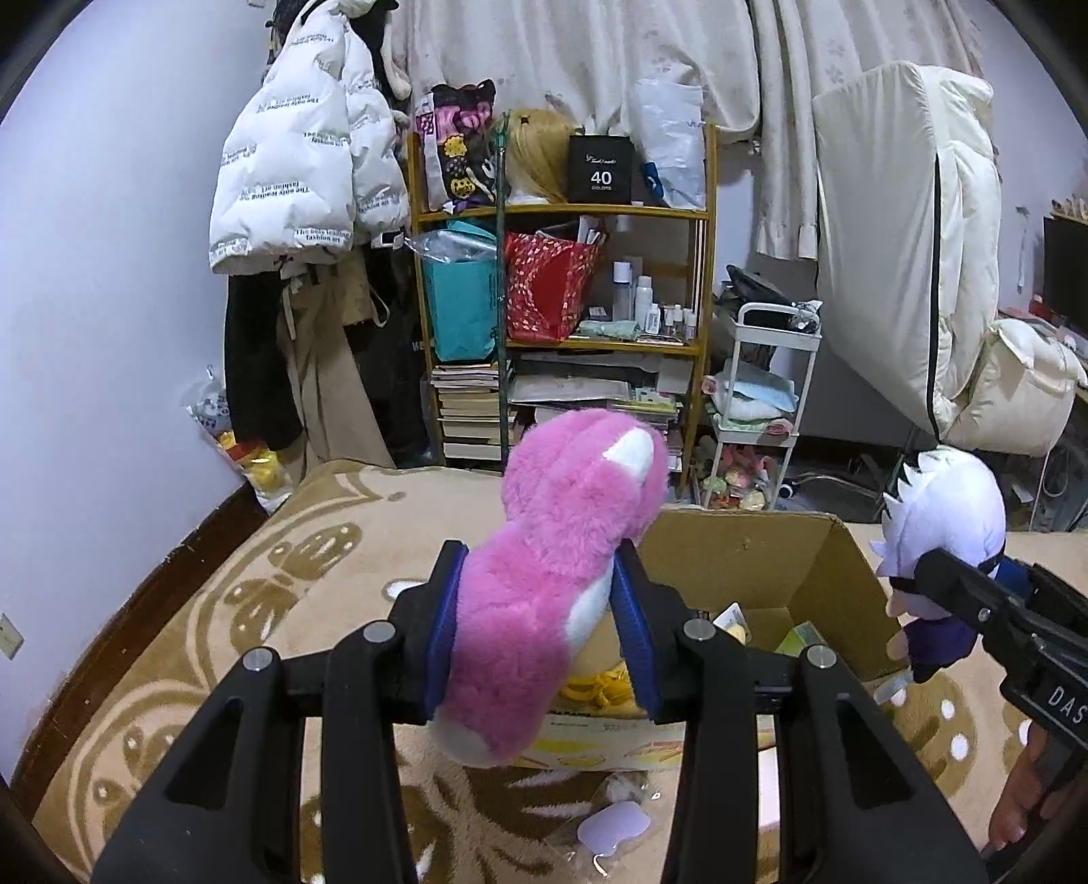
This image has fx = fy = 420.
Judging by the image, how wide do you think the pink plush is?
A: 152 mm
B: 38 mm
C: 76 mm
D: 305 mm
B
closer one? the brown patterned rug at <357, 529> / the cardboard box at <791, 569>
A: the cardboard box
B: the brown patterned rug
A
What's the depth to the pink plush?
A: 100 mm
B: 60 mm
A
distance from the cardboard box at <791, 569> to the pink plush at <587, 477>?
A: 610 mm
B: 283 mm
B
